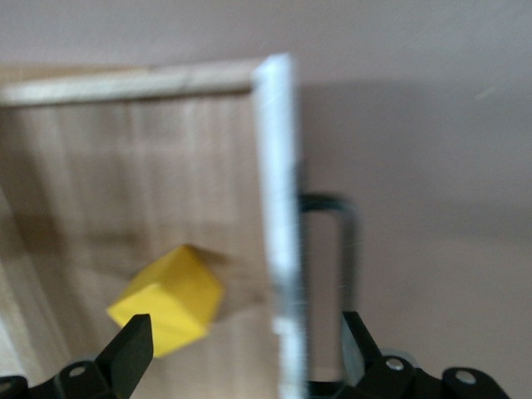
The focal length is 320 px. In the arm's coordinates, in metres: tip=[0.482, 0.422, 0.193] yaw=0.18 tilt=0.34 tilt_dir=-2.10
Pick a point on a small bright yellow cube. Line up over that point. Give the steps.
Small bright yellow cube: pixel (176, 290)
Going straight down, the gripper lands at: (275, 244)
Offset right in the image ≈ -0.060 m
Offset up in the image ≈ -0.019 m
Image right, in the arm's axes = (cos(yaw), sin(yaw)) = (cos(0.18), sin(0.18)) = (0.984, 0.179)
Image up, in the arm's axes = (-sin(yaw), cos(yaw)) = (-0.179, 0.984)
Move = offset right × image right + offset up × image up = -0.060 × (0.984, 0.179) + (-0.019) × (-0.179, 0.984) = (-0.056, -0.029) m
Goal = tip + move = (0.482, 0.422) + (-0.056, -0.029) = (0.426, 0.393) m
Distance to move = √((-0.056)² + (-0.029)²) = 0.063 m
Lined up before moving (within 0.02 m)? 0.063 ≥ 0.02, so no
